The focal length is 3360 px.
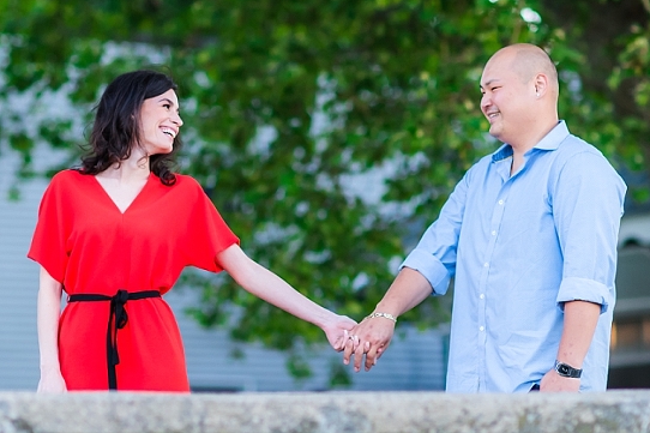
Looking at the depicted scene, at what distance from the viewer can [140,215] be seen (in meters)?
10.3

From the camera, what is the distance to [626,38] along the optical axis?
18.7 metres

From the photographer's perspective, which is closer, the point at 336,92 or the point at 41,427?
the point at 41,427

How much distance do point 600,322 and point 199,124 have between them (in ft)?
45.6

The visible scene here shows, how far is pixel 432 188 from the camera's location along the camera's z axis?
22306 millimetres

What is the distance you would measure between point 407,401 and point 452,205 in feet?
10.7

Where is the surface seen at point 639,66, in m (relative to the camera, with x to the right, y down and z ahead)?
(1.69, -0.80, 18.03)

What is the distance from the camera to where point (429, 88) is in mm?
19000

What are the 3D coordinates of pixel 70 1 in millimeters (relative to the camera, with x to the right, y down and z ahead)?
(-2114, -1781, 27831)

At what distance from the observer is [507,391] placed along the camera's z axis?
9404 millimetres

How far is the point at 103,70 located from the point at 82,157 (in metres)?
14.9

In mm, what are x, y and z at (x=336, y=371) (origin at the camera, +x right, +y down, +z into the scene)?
(129, 1752, 38094)

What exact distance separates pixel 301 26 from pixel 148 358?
13.2m

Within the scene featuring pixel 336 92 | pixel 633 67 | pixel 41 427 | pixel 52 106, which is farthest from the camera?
pixel 52 106

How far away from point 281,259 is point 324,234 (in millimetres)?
1651

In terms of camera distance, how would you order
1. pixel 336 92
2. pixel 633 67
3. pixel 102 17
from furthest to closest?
pixel 102 17
pixel 336 92
pixel 633 67

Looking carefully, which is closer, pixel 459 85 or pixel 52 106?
pixel 459 85

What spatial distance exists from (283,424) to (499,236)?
271 centimetres

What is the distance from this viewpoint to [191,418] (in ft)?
23.9

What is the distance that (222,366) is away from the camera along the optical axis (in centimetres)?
4643

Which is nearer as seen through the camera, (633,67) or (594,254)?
(594,254)

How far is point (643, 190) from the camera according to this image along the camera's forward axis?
22.8 m

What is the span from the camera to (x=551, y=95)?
1013 cm
